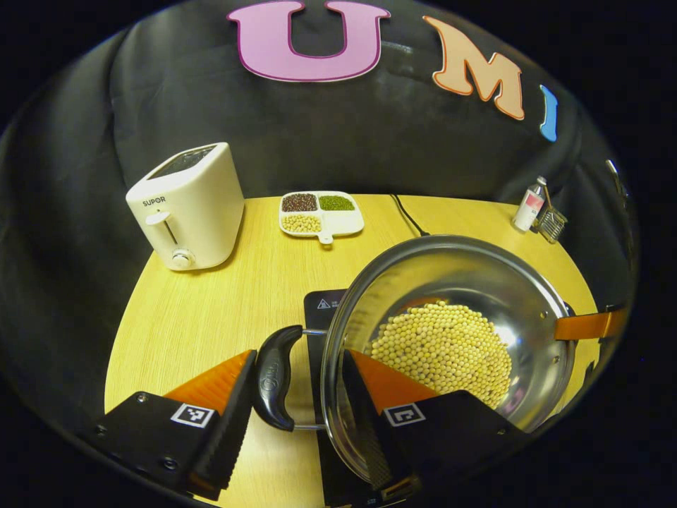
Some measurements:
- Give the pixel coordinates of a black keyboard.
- Not in this picture.
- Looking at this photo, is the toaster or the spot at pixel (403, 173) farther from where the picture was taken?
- The spot at pixel (403, 173).
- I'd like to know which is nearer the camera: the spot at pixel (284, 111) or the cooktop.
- The cooktop.
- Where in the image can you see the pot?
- (448, 346)
